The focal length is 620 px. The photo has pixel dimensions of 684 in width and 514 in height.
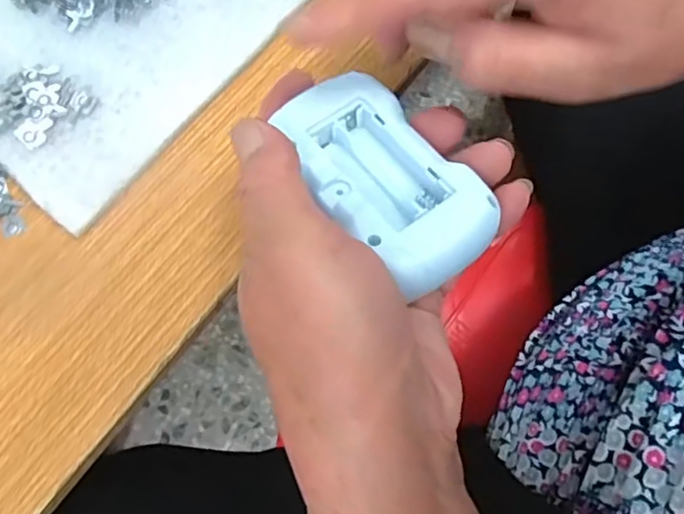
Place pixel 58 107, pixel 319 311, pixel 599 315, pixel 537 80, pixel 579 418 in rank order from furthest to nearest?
pixel 599 315 → pixel 579 418 → pixel 58 107 → pixel 537 80 → pixel 319 311

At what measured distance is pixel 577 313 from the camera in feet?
1.095

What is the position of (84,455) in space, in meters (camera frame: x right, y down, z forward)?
(-0.097, 0.075, 0.236)

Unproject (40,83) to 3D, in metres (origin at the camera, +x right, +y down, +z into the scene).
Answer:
(-0.127, -0.073, 0.263)

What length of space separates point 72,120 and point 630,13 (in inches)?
8.39

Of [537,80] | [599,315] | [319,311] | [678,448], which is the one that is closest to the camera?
[319,311]

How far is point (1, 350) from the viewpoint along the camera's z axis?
0.246m

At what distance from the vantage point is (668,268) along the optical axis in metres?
0.327

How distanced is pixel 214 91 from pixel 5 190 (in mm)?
98

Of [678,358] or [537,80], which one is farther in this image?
[678,358]

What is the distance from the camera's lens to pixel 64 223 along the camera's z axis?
25.0 cm

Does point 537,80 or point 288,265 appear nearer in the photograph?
point 288,265

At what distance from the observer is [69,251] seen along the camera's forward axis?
0.255 m

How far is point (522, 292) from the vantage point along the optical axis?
524mm

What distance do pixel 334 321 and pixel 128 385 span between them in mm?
113

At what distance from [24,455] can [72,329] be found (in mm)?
49

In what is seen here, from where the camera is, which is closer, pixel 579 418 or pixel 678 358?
pixel 678 358

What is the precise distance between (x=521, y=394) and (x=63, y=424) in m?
0.217

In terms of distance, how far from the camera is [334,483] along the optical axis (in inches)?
6.78

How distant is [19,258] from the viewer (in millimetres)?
254

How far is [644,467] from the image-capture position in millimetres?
232

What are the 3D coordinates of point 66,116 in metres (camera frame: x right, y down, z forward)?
(-0.115, -0.059, 0.261)

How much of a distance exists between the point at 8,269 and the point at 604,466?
10.04 inches
